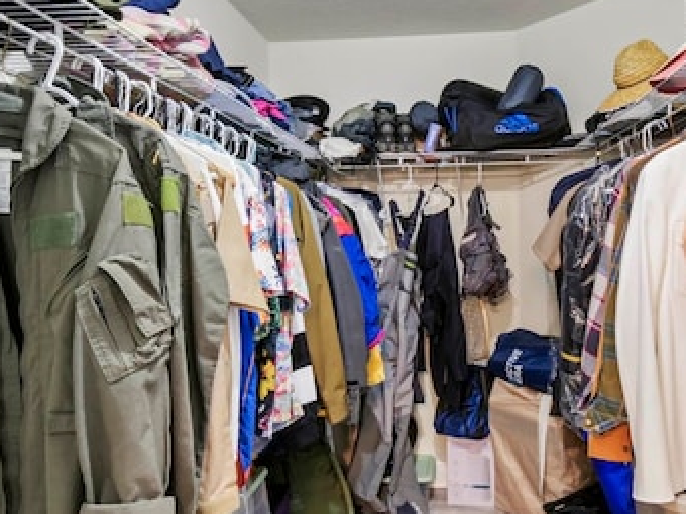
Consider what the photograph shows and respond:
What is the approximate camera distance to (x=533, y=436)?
2.36 m

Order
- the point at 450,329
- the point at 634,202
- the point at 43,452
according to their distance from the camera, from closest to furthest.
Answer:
the point at 43,452 → the point at 634,202 → the point at 450,329

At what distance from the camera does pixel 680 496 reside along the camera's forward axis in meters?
1.08

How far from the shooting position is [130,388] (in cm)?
88

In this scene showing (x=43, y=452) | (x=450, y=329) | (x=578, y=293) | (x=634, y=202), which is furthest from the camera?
(x=450, y=329)

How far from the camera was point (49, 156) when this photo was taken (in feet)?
3.35

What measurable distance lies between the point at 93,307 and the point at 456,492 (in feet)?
7.70

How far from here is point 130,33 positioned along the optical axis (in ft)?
4.08

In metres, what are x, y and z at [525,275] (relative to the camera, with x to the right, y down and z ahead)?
(1.01, 0.10, 2.83)

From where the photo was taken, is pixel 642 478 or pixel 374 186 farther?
pixel 374 186

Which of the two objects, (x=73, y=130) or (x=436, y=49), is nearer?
(x=73, y=130)

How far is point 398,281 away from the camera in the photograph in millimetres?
2530

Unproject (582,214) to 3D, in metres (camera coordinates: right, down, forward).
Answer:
(0.89, -0.15, 1.91)

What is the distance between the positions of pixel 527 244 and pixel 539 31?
1104 mm

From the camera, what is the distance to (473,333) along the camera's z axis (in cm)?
275

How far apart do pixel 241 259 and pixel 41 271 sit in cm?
35

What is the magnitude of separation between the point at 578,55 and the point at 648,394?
6.77ft

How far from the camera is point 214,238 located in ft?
3.99

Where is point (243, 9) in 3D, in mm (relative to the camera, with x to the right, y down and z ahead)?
(-441, -1163, 2817)

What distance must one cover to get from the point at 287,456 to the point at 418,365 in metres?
0.85

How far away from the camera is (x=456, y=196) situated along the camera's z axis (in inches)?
117

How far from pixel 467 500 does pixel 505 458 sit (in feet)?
1.14
